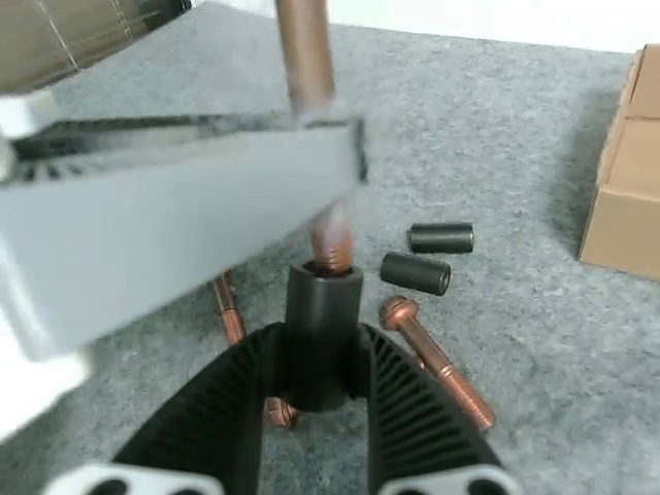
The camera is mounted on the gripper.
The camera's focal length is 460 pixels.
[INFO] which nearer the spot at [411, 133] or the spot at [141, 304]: the spot at [141, 304]
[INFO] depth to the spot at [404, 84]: 16 inches
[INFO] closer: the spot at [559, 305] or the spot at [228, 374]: the spot at [228, 374]
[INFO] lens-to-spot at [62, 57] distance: 24 inches
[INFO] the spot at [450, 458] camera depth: 3 inches
